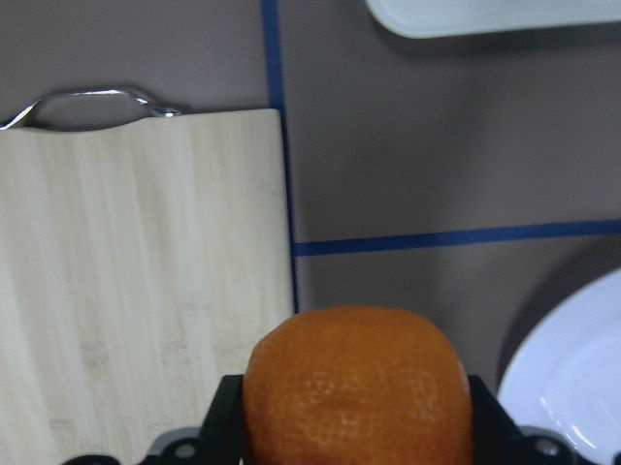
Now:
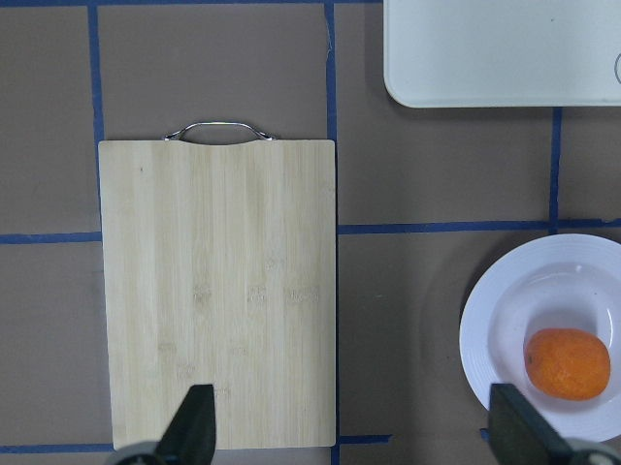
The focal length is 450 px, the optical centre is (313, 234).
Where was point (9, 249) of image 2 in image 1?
out of view
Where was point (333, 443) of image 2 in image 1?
out of view
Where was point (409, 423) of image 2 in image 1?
out of view
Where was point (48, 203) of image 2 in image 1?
out of view
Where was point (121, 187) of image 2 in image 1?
out of view
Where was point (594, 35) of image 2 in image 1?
out of view
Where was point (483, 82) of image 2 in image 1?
out of view
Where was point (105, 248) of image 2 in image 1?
out of view
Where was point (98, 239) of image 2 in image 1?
out of view
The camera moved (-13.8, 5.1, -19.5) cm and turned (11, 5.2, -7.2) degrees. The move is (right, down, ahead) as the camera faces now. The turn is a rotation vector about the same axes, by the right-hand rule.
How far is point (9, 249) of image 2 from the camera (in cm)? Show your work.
In image 1: out of view, so can't triangulate
Depth ≈ 47.4 cm
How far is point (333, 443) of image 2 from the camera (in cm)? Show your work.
In image 1: out of view, so can't triangulate
Depth ≈ 49.5 cm
